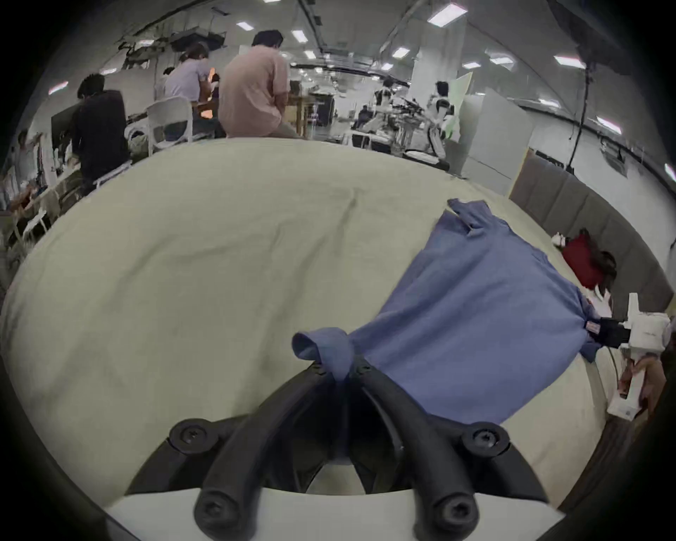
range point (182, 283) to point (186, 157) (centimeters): 62.6
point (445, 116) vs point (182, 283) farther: point (445, 116)
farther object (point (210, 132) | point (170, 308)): point (210, 132)
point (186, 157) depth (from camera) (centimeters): 46.8
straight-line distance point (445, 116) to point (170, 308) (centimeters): 323.7
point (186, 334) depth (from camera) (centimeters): 11.4
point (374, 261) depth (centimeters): 20.7
